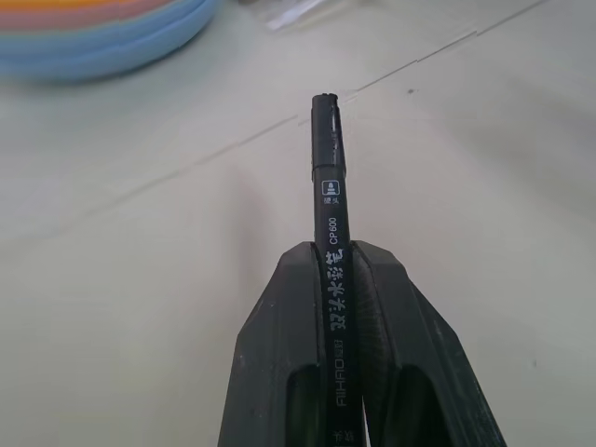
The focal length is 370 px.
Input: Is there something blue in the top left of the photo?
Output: Yes, there is a rounded blue edge in the top left.
Input: depth of the point at [289, 264]
Give it in centimetres. Just the number.
Output: 8.0
Input: Camera distance of the marker at [330, 233], in centimetres? Just the number.
Output: 9.0
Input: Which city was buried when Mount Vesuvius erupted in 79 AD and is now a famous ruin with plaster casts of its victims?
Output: Pompeii
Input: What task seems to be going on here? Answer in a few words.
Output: Gripping a black pen
Input: The point at [524, 364] — depth, in centimetres? Just the number.
Output: 11.6
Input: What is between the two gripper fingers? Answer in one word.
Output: Pen
